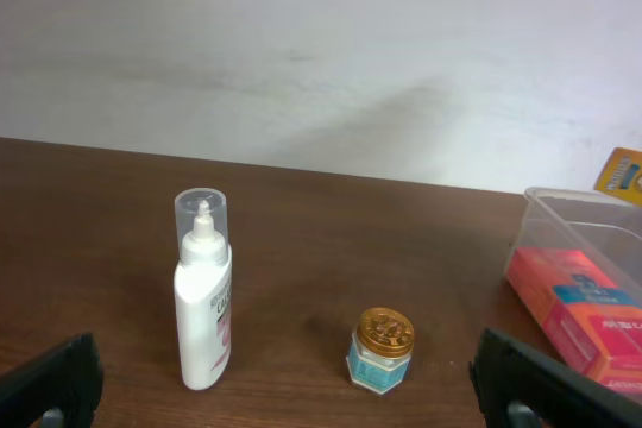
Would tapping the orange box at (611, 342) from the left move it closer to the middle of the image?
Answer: no
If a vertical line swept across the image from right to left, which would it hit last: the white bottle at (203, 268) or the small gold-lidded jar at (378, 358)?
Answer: the white bottle
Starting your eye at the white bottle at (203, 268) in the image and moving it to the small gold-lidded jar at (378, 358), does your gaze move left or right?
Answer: right
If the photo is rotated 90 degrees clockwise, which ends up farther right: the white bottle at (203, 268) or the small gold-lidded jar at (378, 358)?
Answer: the white bottle
